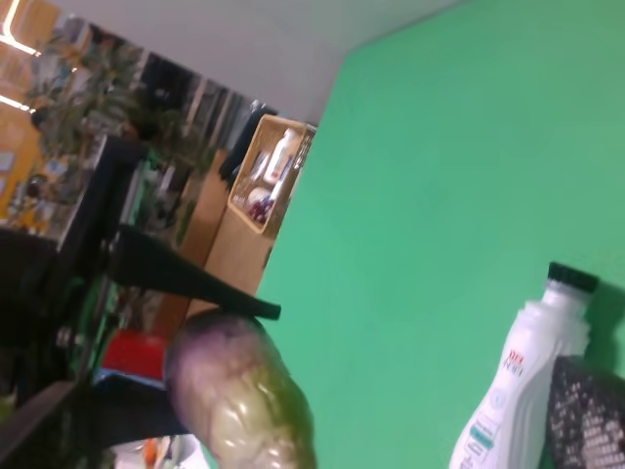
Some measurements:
### What distance is the bottle at pixel (518, 392) from the camera at?
32.3 cm

### I need to point straight at the eggplant at pixel (245, 392). How much left/right, how much up/down?
2.1 cm left, 2.1 cm down

### Give the depth of the eggplant at pixel (245, 392) relative to the camera.
15.3 cm

### The bottle at pixel (518, 392) is on the left or the right of the end effector?
right

### wrist camera: gripper needs up or down to point at the bottle at pixel (518, 392)?
down

